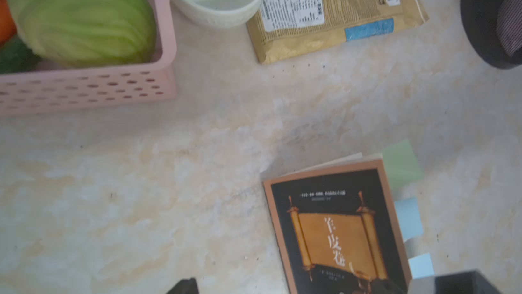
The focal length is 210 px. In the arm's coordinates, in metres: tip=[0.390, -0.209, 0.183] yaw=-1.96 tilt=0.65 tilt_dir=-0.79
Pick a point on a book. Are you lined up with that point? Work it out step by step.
Book: at (331, 205)
Spot straight below the gripper: (234, 219)
Error right in the picture ≈ 0.082 m
Error up in the picture ≈ 0.019 m
Picture right, in the arm's axes = (cos(yaw), sin(yaw)) = (cos(-1.96), sin(-1.96)) = (-0.379, -0.925)
Picture up, in the arm's axes = (-sin(yaw), cos(yaw)) = (0.925, -0.379)
Move = error right · picture right + error up · picture up = 0.082 · (-0.379, -0.925) + 0.019 · (0.925, -0.379) = (-0.014, -0.083) m
Goal = tip + move = (0.390, -0.209) + (-0.014, -0.083) = (0.376, -0.292) m
Distance to move = √((-0.014)² + (-0.083)²) = 0.084 m
Lined up (within 0.02 m)? 0.084 ≥ 0.02, so no
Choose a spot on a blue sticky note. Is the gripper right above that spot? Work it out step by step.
Blue sticky note: at (407, 210)
Spot straight below the gripper: (234, 219)
Error right in the picture ≈ 0.249 m
Error up in the picture ≈ 0.001 m
Picture right, in the arm's axes = (cos(yaw), sin(yaw)) = (cos(-1.96), sin(-1.96)) = (-0.379, -0.925)
Picture up, in the arm's axes = (-sin(yaw), cos(yaw)) = (0.925, -0.379)
Move = error right · picture right + error up · picture up = 0.249 · (-0.379, -0.925) + 0.001 · (0.925, -0.379) = (-0.093, -0.231) m
Goal = tip + move = (0.390, -0.209) + (-0.093, -0.231) = (0.297, -0.440) m
Distance to move = √((-0.093)² + (-0.231)²) = 0.249 m
Lined up (within 0.02 m)? 0.249 ≥ 0.02, so no
